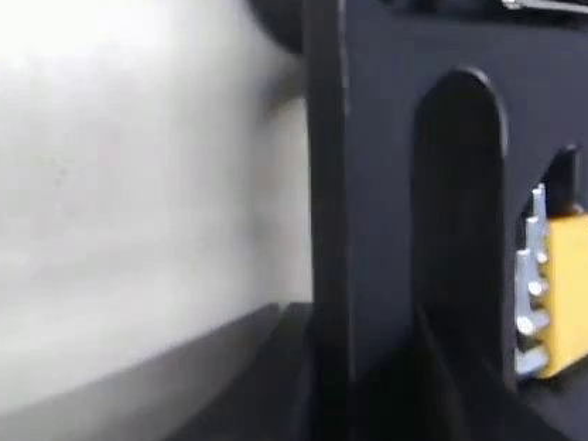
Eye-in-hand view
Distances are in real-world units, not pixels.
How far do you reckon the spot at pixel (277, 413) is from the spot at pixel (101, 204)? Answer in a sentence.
As the crow flies, the spot at pixel (277, 413) to the spot at pixel (101, 204) is 4 centimetres.
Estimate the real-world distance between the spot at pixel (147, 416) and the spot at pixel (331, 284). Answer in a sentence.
The spot at pixel (331, 284) lies at a distance from the spot at pixel (147, 416) of about 4 centimetres.
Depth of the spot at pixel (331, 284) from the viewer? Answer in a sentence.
The image puts the spot at pixel (331, 284) at a depth of 10 centimetres.
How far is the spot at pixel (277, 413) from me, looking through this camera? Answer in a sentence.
The z-distance from the camera to the spot at pixel (277, 413) is 8 centimetres.
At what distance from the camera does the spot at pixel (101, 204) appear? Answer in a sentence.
The distance between the lens and the spot at pixel (101, 204) is 10 centimetres.
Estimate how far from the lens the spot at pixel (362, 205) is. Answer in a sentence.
The spot at pixel (362, 205) has a depth from the camera of 10 centimetres.
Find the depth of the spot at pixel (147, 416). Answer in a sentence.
The spot at pixel (147, 416) lies at roughly 11 centimetres from the camera.
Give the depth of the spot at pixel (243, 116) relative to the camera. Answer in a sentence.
Seen from the camera, the spot at pixel (243, 116) lies at a depth of 11 centimetres.
